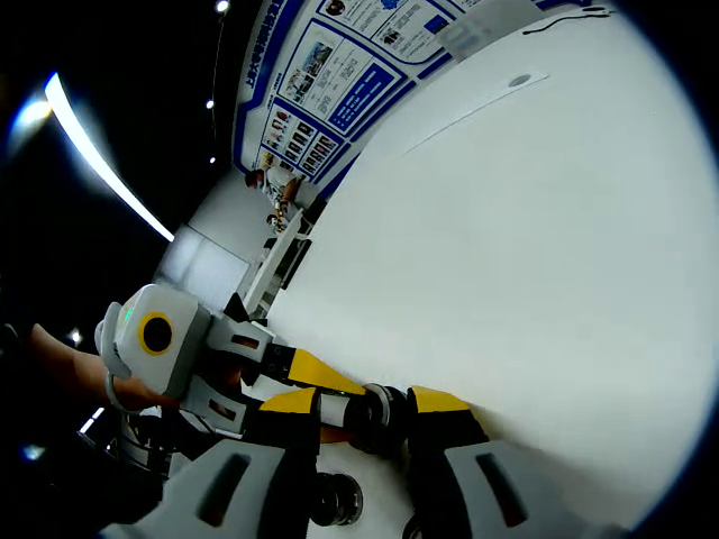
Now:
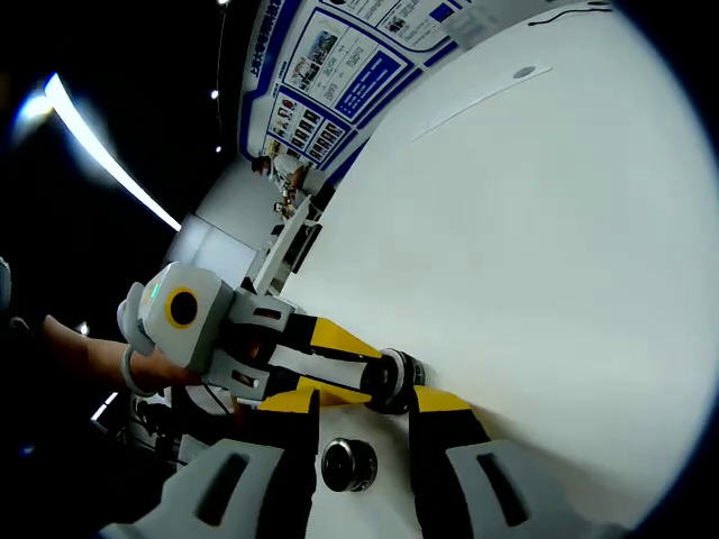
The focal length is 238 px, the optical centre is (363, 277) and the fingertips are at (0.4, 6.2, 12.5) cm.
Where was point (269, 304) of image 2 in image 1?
[246, 332]
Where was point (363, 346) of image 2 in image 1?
[345, 381]
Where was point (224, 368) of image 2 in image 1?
[201, 397]
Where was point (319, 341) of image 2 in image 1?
[297, 375]
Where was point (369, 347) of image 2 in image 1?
[351, 383]
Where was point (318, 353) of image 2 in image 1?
[299, 385]
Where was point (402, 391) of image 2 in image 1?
[388, 427]
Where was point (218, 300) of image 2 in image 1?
[194, 325]
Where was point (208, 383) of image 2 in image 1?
[186, 410]
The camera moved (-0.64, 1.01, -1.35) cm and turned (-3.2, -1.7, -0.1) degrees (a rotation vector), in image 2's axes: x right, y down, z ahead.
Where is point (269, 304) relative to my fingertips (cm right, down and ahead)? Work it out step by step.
Match in image 1: (246, 332)
Lens distortion: too large to triangulate
Depth by eye ~ 16.7 cm
Right of the camera ~ -7.1 cm
Down from the camera ~ 2.0 cm
Offset = (right, down, depth) - fingertips = (-7.1, 2.0, 16.7) - (0.4, 6.2, 12.5) = (-7.5, -4.2, 4.2) cm
Between the fingers? no
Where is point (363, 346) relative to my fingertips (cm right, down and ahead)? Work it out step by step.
Match in image 1: (345, 381)
Lens distortion: too large to triangulate
Depth by eye ~ 14.2 cm
Right of the camera = (x - centre x) * depth / focal length = (363 - 363) * 14.2 / 238 = 0.0 cm
Down from the camera = (y - centre y) * depth / focal length = (346 - 277) * 14.2 / 238 = 4.1 cm
Offset = (right, down, depth) - fingertips = (0.0, 4.1, 14.2) - (0.4, 6.2, 12.5) = (-0.4, -2.1, 1.7) cm
Between the fingers? no
